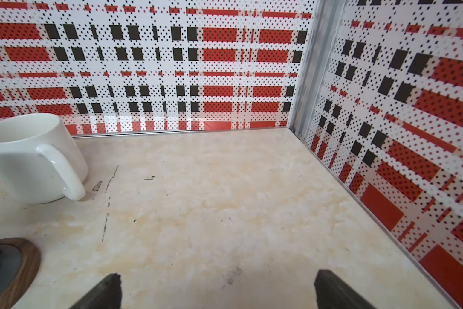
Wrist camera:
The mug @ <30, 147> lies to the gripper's left.
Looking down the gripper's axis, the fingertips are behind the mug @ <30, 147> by 15.8 centimeters.
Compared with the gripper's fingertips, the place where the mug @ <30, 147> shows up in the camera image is higher.
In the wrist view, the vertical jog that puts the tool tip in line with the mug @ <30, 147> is 1.0 centimeters up.
